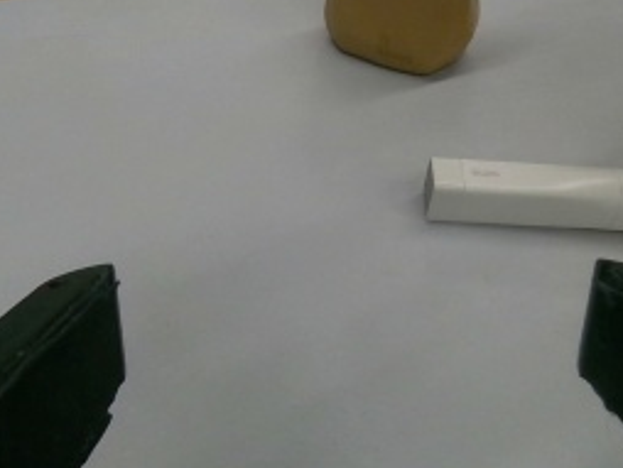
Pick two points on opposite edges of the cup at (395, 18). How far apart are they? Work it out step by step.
Actual size ≈ 8.0 cm
Endpoints: (324, 18), (477, 18)
Apparent size = 477 - 324 = 153 px
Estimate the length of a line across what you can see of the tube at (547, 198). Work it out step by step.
Actual size ≈ 2.4 cm
Endpoints: (546, 226), (549, 164)
Apparent size = sqrt((549 - 546)^2 + (226 - 164)^2) = 62 px
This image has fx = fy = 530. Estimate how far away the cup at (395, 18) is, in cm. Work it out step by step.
Depth = focal length * actual size / apparent size = 530 * 8.0 / 153 = 27.7 cm
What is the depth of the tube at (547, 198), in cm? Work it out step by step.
Depth = focal length * actual size / apparent size = 530 * 2.4 / 62 = 20.5 cm
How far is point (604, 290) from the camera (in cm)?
7.3
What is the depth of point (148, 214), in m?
0.215
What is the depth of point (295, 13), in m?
0.336
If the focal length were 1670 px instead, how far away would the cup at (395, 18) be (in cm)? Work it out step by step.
Depth = focal length * actual size / apparent size = 1670 * 8.0 / 153 = 87.3 cm
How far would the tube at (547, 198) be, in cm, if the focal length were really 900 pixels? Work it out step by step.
Depth = focal length * actual size / apparent size = 900 * 2.4 / 62 = 34.8 cm
